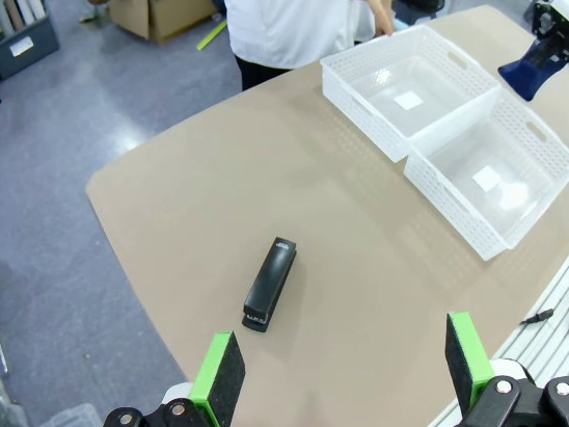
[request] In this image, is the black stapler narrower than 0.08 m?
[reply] yes
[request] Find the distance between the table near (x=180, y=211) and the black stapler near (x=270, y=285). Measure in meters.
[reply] 0.192 m
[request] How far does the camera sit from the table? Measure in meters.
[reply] 0.533 m
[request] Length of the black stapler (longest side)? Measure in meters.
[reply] 0.122 m
